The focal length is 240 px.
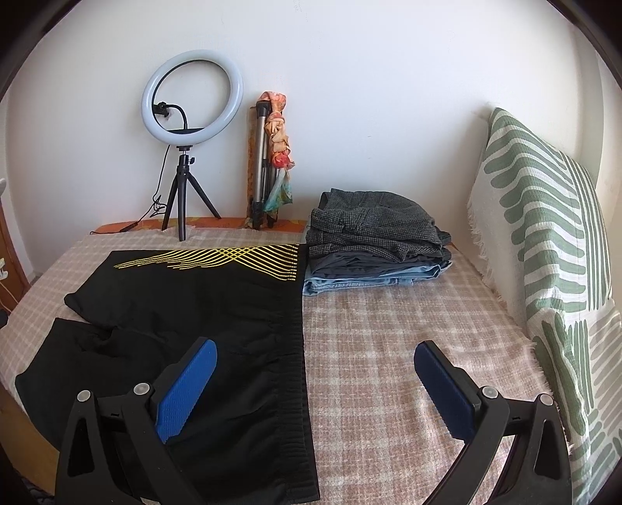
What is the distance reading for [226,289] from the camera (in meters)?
0.359

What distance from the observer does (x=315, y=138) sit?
19.97 inches

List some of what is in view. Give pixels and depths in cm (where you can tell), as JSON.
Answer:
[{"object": "ribbed waistband", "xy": [301, 350], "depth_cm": 27.7}, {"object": "green-patterned pillow", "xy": [544, 253]}, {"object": "shorts", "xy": [194, 311], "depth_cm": 31.7}]

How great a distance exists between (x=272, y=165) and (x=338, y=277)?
0.998ft

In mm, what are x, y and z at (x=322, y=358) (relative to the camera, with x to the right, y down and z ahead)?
(10, 111, 284)

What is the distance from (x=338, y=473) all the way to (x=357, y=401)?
8.9cm

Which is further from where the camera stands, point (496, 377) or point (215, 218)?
point (215, 218)

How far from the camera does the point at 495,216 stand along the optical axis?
1.401 ft

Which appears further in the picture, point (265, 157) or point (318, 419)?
point (265, 157)

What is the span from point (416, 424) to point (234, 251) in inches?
15.59

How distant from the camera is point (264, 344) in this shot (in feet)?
0.920

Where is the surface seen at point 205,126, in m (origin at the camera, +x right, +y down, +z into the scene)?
(-0.267, -0.352, 0.471)

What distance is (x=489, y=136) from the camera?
435 mm

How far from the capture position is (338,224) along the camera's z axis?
14.86 inches

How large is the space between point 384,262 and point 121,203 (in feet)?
2.677

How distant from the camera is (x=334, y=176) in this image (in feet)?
1.845

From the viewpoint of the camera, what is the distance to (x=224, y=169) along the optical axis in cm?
54.8

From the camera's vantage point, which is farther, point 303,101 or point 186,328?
point 303,101
